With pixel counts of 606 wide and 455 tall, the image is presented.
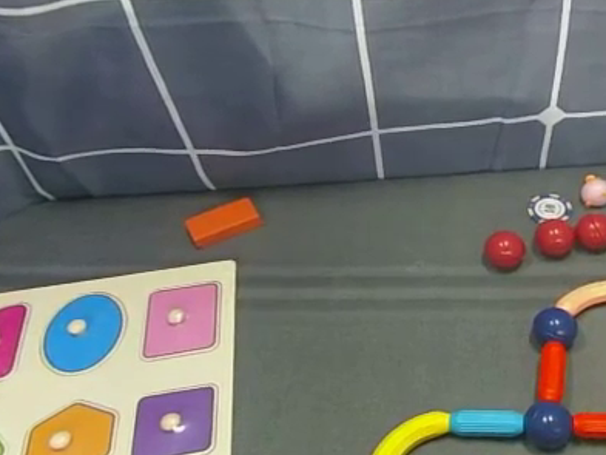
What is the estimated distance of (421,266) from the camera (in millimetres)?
600

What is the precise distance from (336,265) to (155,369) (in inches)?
6.41

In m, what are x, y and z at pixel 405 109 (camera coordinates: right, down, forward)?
(0.086, -0.111, 0.606)

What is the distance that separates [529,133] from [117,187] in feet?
1.268

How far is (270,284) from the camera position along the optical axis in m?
0.619

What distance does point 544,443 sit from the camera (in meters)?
0.465

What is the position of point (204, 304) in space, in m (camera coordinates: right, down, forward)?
(-0.075, 0.069, 0.618)

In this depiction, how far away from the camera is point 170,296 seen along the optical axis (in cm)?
63.0

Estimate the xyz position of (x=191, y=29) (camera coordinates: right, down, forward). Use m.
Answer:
(-0.075, -0.157, 0.548)

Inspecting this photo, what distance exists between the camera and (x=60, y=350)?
0.620 meters

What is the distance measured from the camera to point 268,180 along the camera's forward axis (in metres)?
0.691

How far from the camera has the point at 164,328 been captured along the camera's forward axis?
2.000 ft

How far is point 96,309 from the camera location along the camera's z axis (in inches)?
25.16

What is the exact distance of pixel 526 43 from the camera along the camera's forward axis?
1.790ft

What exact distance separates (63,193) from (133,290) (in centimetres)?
16.7
